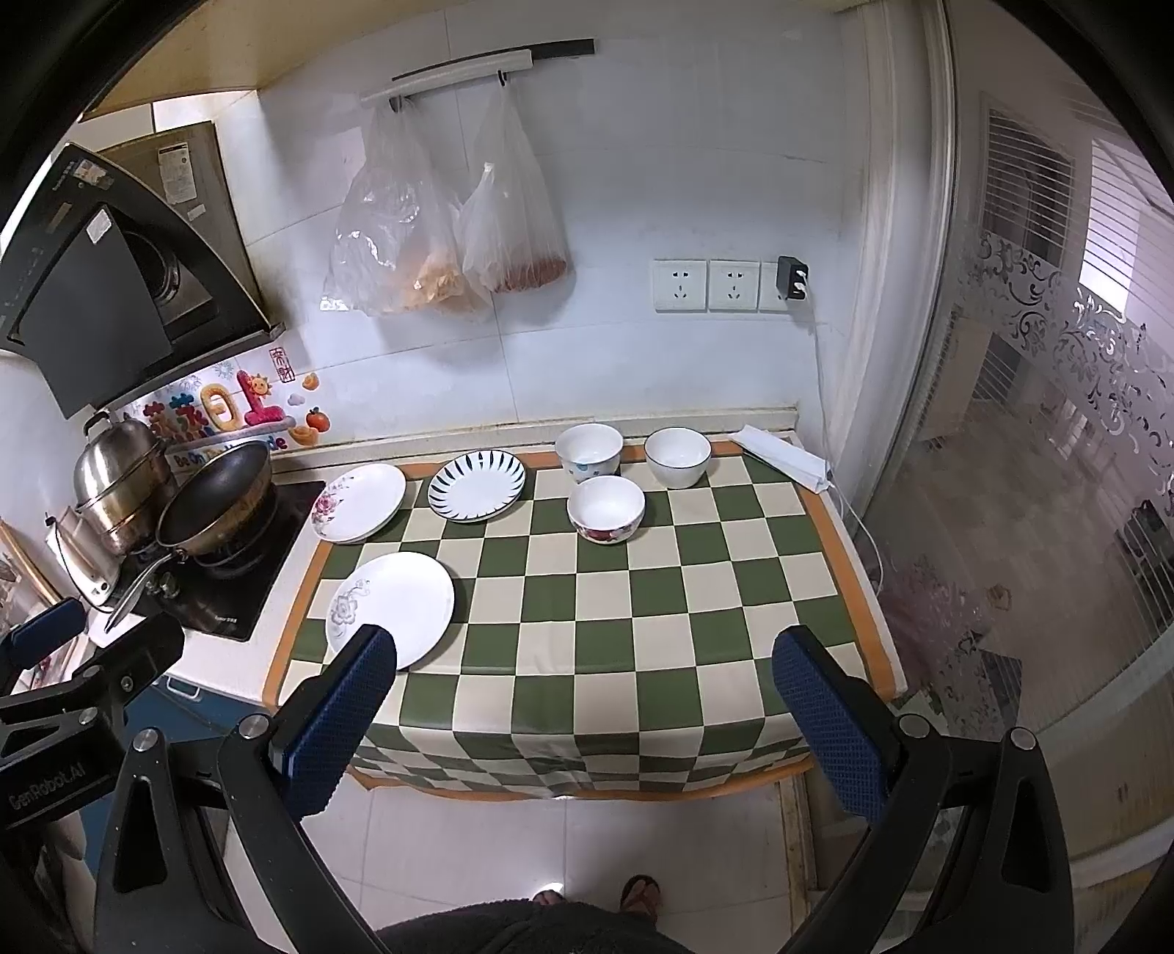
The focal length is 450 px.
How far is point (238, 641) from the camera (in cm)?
59.5
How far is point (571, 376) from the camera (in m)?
0.806
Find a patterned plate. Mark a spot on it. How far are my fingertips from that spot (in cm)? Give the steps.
Where the fingertips would meet: pixel (589, 623), depth ~ 12.9 cm
Patterned plate: pixel (475, 485), depth ~ 82.2 cm
Forward = object depth - fingertip depth = 82.2 - 12.9 = 69.3 cm
Right of the fingertips ~ -20.7 cm
Down from the fingertips ~ -6.1 cm
Straight-line distance = sqrt(forward**2 + right**2 + down**2) = sqrt(69.3**2 + (-20.7)**2 + (-6.1)**2) = 72.6 cm
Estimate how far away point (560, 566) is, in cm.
67.3
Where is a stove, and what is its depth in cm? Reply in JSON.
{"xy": [218, 594], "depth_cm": 66.7}
